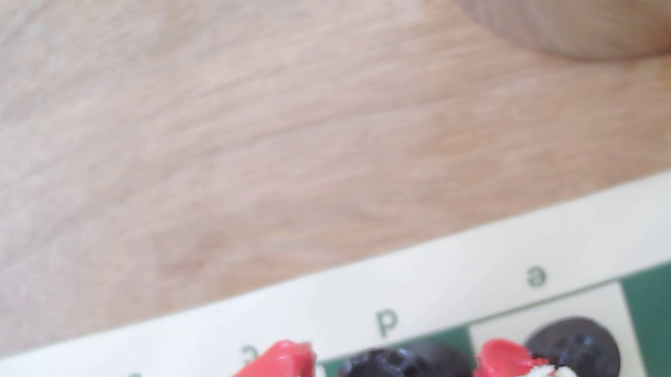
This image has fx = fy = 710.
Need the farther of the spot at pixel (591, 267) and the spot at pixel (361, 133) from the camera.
the spot at pixel (361, 133)
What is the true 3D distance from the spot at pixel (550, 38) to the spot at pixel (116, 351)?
14.9 centimetres
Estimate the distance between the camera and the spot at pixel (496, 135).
17.9 centimetres
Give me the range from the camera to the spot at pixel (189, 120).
20.8 centimetres
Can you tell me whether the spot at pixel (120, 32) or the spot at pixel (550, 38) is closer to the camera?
the spot at pixel (550, 38)
